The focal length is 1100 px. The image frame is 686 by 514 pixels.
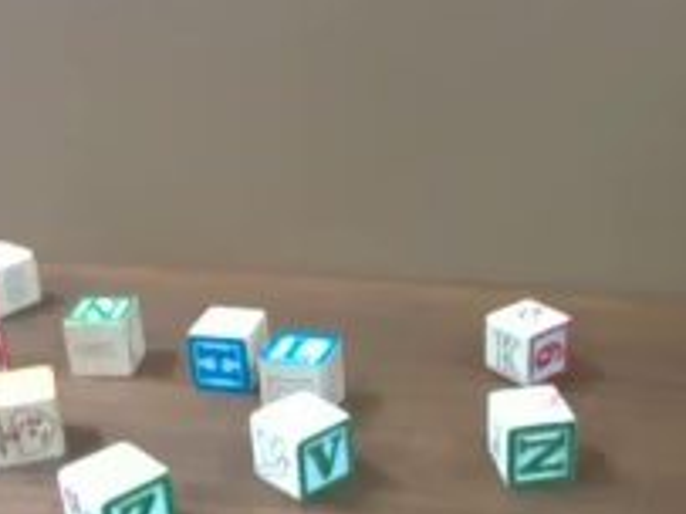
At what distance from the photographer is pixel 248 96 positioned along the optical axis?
63.6 cm

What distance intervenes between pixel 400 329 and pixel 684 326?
154 mm

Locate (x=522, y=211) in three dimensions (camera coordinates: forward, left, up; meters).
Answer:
(0.620, -0.104, 0.026)

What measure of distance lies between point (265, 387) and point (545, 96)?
0.222m

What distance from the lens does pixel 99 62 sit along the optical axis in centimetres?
65.1

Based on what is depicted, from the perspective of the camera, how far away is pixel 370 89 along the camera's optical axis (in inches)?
24.24

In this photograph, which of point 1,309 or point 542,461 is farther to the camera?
point 1,309

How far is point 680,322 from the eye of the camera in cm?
58.3

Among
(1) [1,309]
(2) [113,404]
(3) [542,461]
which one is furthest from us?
(1) [1,309]

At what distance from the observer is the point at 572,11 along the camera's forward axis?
1.876ft

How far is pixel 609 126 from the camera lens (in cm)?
59.0

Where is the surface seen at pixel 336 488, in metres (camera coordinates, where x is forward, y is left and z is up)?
(0.457, 0.001, -0.097)

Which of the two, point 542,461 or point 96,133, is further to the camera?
point 96,133

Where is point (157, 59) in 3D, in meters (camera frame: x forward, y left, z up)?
(0.641, 0.101, 0.109)

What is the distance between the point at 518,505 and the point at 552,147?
23.5 centimetres

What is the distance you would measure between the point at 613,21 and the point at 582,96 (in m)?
0.042

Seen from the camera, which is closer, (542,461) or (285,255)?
(542,461)

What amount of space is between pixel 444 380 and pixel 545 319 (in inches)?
2.32

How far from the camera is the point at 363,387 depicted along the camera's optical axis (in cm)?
53.7

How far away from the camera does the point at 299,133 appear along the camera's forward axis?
63.7 cm

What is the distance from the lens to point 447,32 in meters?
0.593

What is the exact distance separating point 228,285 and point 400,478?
231 millimetres

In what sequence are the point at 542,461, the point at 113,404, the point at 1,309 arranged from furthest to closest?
the point at 1,309, the point at 113,404, the point at 542,461
